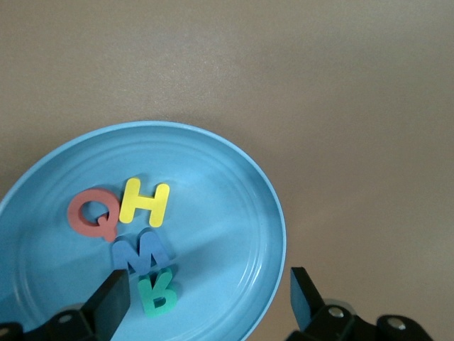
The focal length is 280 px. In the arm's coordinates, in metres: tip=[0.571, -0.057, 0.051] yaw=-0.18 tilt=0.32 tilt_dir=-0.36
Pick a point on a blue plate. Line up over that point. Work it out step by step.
Blue plate: pixel (221, 232)
Going straight down, the gripper lands at: (193, 238)
Offset right in the image ≈ 0.022 m
Offset up in the image ≈ 0.002 m
Image right, in the arm's axes = (cos(yaw), sin(yaw)) = (cos(-0.18), sin(-0.18)) = (0.984, -0.179)
Image up, in the arm's axes = (-sin(yaw), cos(yaw)) = (0.179, 0.984)
Move = offset right × image right + offset up × image up = 0.022 × (0.984, -0.179) + 0.002 × (0.179, 0.984) = (0.022, -0.002) m
New position = tip + move = (0.571, -0.057) + (0.022, -0.002) = (0.593, -0.059) m
Distance to move = √(0.022² + (-0.002)²) = 0.022 m
Already lined up (within 0.02 m)? 0.022 ≥ 0.02, so no
